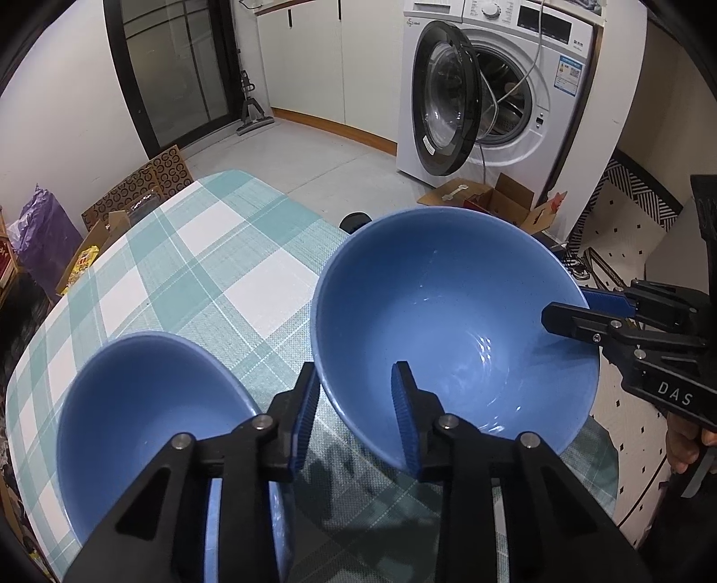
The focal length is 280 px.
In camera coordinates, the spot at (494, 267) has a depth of 18 centimetres.
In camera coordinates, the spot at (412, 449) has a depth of 7 centimetres.
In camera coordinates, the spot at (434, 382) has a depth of 18 centimetres.
